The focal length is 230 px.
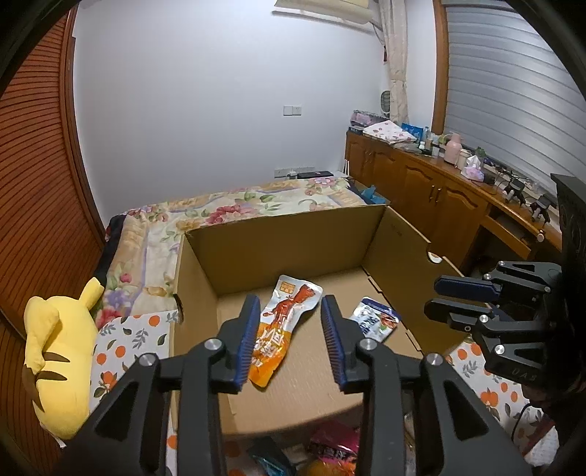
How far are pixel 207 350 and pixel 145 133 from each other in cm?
198.5

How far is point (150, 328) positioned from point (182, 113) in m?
1.767

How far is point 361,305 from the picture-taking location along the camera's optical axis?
309 mm

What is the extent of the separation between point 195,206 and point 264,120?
1070 mm

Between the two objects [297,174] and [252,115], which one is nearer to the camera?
[252,115]

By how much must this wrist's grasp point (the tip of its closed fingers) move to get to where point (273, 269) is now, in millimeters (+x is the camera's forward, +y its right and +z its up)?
(208, -27, -4)

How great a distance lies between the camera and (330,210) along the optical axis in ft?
1.019

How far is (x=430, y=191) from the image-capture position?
4.222 feet

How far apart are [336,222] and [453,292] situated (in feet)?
0.666

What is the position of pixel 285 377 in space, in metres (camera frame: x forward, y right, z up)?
(0.236, -0.007, -0.160)

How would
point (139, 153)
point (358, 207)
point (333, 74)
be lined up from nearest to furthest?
point (358, 207) → point (139, 153) → point (333, 74)

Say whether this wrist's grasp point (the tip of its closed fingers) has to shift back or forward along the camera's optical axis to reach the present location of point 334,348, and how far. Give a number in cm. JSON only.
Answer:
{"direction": "back", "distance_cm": 4.8}

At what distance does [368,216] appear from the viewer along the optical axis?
0.336 metres

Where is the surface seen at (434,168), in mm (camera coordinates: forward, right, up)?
(1200, 935, 489)

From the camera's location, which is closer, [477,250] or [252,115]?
[477,250]

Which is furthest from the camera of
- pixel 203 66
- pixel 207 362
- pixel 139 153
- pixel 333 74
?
pixel 333 74

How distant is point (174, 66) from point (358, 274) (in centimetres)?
191.0

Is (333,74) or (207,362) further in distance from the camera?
(333,74)

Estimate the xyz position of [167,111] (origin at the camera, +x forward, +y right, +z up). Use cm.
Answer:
(135.7, -98.8, 104.8)

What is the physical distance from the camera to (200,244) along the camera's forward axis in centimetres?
27.9

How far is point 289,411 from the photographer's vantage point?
200mm

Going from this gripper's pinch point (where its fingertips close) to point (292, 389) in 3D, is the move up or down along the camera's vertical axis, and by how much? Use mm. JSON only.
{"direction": "down", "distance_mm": 135}

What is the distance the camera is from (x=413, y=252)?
0.920 ft

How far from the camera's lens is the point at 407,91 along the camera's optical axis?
152.2cm

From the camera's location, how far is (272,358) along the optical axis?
0.241m

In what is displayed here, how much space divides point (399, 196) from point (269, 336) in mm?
1672

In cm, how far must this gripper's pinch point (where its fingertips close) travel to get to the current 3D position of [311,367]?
16.7
